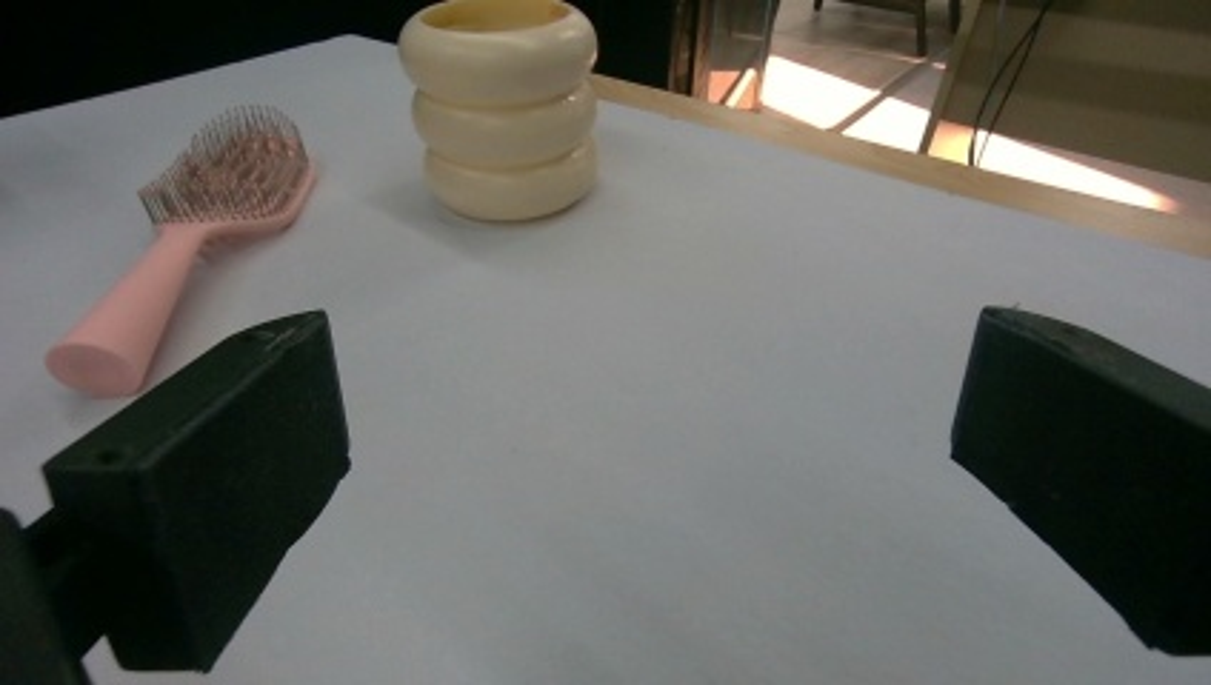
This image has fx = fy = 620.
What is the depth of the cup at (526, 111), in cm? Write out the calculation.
Physical span ≈ 9.7 cm
Opposite edges: (412, 111), (595, 111)
Span in pixels = 595 − 412 = 183 px
Depth = focal length × physical span / span in pixels = 620 × 9.7 / 183 = 32.9 cm
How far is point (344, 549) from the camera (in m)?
0.198
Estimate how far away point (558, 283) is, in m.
0.308
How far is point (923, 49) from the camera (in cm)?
288.2
